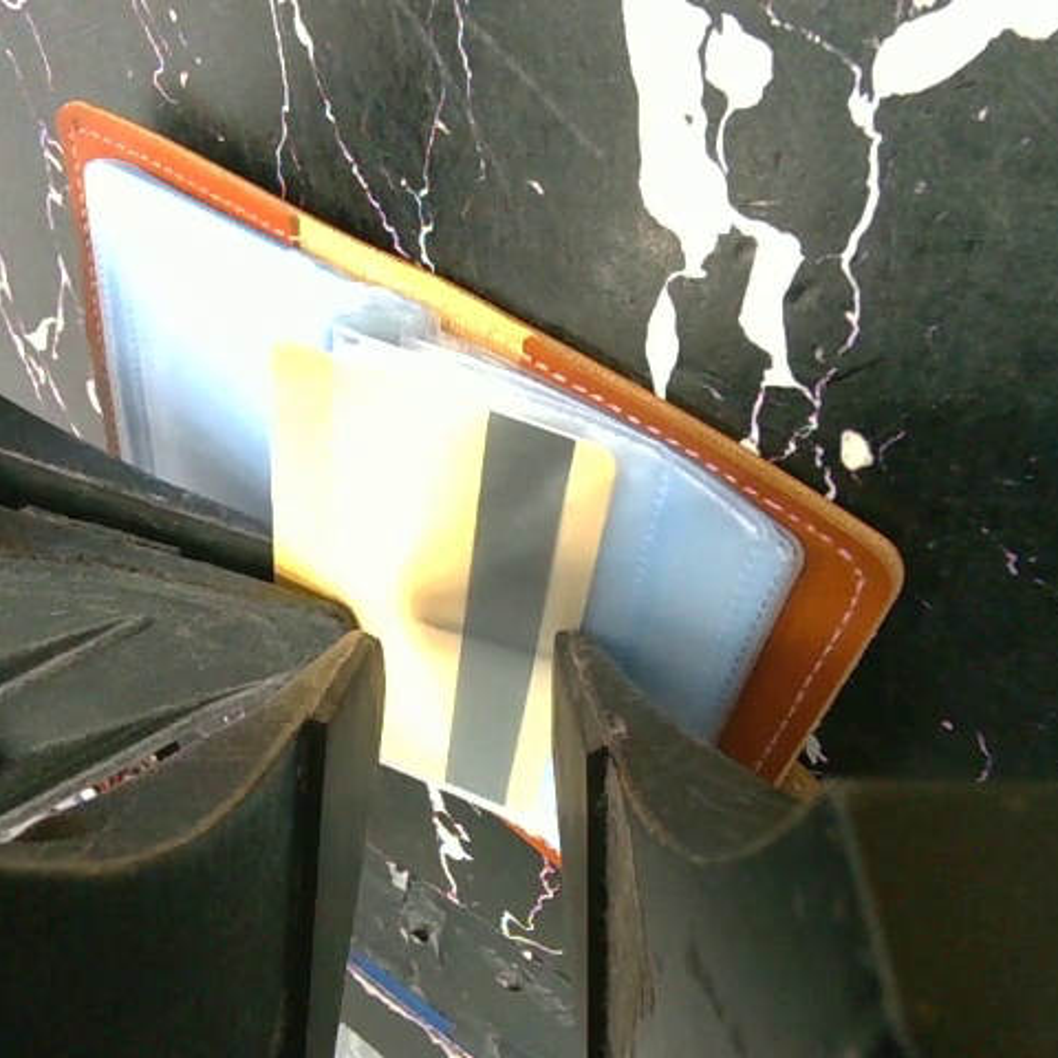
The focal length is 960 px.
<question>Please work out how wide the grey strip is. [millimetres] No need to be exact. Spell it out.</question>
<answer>Twelve millimetres</answer>
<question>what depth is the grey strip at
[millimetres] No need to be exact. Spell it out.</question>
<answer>One hundred thirty-two millimetres</answer>
